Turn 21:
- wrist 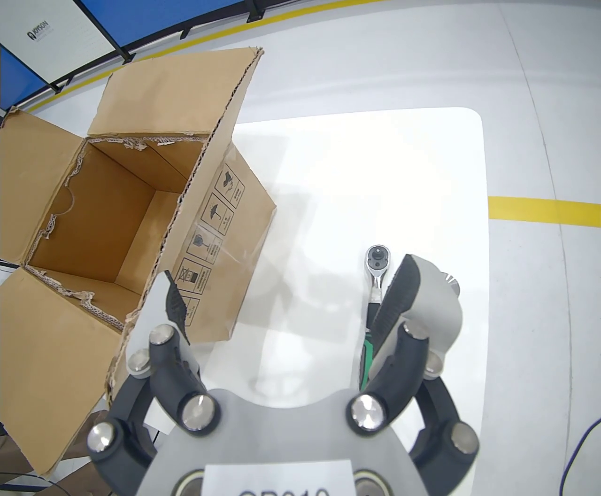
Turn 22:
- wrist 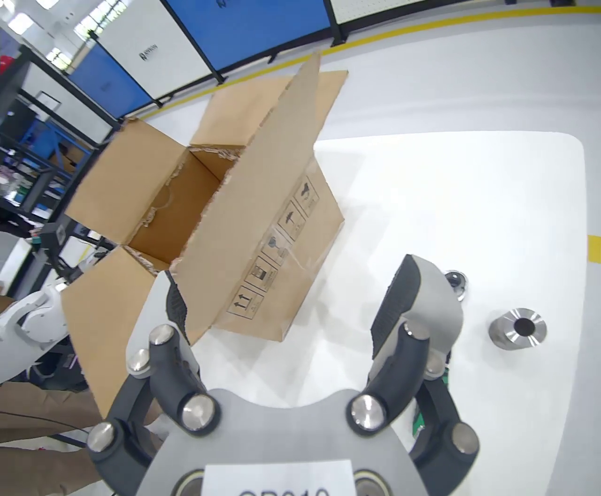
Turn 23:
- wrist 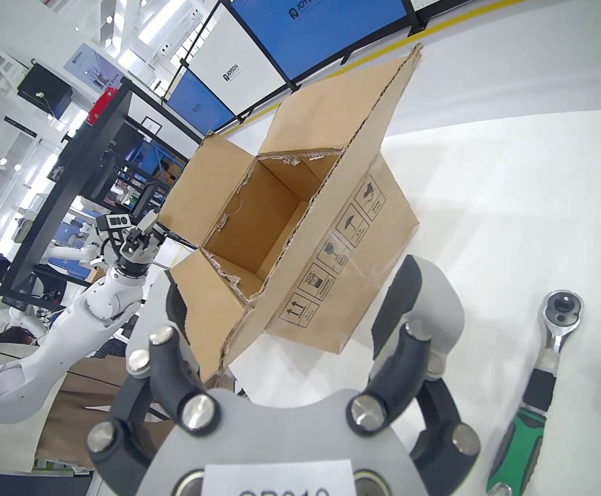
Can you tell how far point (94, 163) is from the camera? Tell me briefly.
Roughly 33.6 in.

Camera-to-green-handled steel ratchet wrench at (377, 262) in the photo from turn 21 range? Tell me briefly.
Its depth is about 12.1 in.

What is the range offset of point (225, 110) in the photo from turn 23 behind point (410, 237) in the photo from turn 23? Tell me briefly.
About 133.7 in.

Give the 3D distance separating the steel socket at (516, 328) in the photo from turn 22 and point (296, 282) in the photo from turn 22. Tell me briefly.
It comes to 10.0 in.

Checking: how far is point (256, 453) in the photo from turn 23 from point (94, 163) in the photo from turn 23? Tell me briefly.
About 46.5 in apart.

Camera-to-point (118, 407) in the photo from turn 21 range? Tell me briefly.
Maybe 2.8 in.

